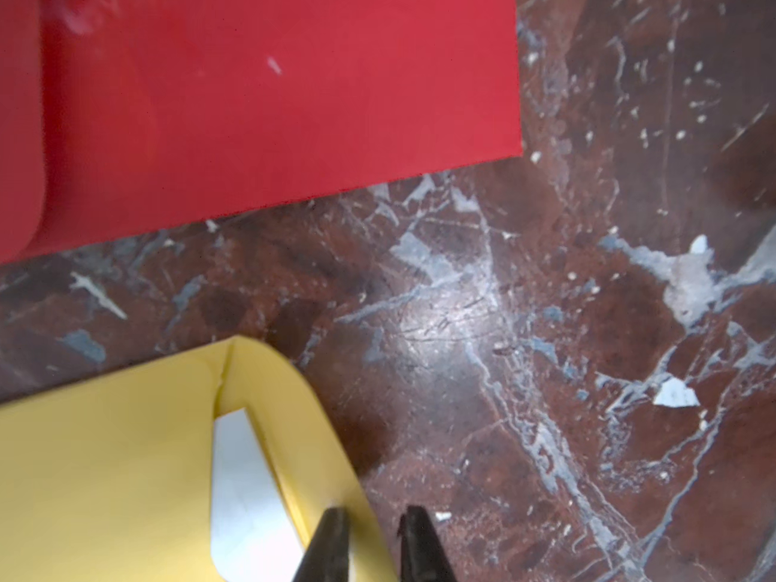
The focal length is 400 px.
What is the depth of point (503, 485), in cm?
12.1
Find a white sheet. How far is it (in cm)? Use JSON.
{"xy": [239, 502], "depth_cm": 10.2}
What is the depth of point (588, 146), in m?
0.09
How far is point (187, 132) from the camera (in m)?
0.08
